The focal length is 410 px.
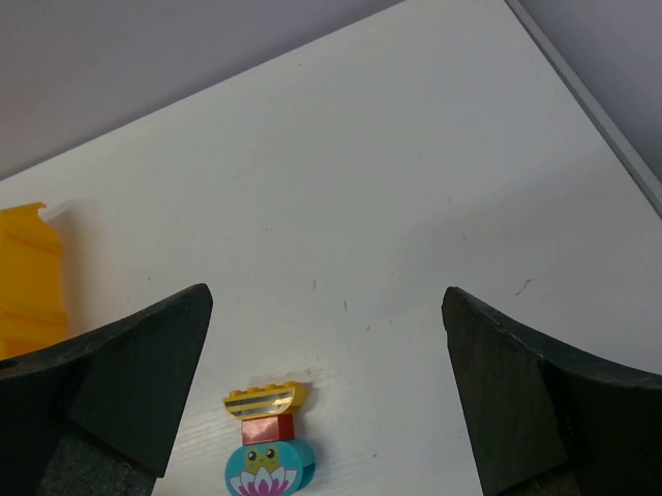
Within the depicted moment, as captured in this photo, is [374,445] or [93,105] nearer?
[374,445]

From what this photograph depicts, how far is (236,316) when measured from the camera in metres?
0.386

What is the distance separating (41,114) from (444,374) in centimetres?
53.4

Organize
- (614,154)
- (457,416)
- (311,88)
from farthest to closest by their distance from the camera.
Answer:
(311,88) > (614,154) > (457,416)

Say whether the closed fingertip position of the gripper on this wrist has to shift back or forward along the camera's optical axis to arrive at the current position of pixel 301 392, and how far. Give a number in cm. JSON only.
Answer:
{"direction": "forward", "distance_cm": 18.3}

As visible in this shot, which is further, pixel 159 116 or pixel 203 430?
pixel 159 116

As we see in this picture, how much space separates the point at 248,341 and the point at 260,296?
43 mm

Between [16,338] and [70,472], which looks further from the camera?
[16,338]

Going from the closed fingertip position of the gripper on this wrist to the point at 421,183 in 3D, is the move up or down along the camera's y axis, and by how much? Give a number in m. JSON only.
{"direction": "up", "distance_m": 0.078}

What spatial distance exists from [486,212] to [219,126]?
316 mm

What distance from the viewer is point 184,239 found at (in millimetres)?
433

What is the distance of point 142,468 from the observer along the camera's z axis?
0.101 meters

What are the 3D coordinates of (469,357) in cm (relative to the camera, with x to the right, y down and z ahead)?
(3.8, 3.3, 11.9)

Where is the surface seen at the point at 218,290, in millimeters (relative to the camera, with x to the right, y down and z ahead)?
(-119, 45, 401)

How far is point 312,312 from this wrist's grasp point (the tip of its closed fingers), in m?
0.225

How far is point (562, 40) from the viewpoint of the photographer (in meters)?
0.414

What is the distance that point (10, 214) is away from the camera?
0.417 metres

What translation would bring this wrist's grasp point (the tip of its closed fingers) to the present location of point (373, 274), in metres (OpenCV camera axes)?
(0.037, 0.007, 0.218)

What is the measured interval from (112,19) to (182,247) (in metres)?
0.244

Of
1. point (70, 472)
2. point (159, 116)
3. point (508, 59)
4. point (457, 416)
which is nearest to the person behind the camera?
point (70, 472)

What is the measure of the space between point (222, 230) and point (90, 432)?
1.168 ft

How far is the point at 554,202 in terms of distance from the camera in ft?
1.149

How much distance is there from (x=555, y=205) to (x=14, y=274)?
1.685 ft

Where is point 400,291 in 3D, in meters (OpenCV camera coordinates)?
(0.054, 0.040, 0.356)

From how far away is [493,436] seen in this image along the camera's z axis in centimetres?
10.0

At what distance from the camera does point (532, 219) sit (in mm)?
350

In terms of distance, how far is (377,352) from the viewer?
0.343 meters
